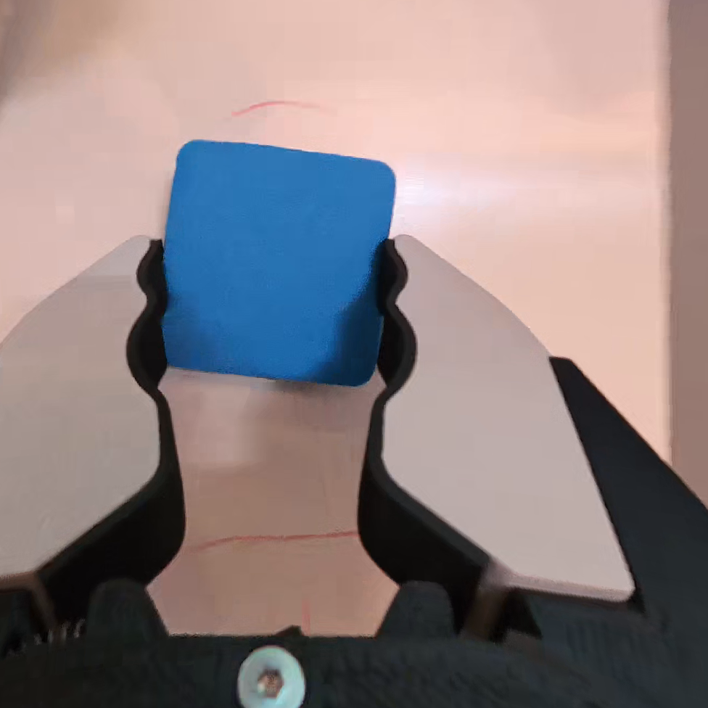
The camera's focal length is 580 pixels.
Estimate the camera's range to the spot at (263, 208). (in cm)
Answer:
The depth is 12.4 centimetres.
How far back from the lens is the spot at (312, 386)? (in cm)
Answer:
Roughly 15.2 centimetres.
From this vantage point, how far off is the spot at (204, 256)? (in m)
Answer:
Its depth is about 0.123 metres.
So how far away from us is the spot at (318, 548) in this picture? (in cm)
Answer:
Roughly 15.8 centimetres from the viewpoint.
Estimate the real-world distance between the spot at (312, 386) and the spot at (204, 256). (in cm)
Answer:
It comes to 4.6 centimetres.
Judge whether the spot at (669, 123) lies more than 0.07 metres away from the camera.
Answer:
Yes
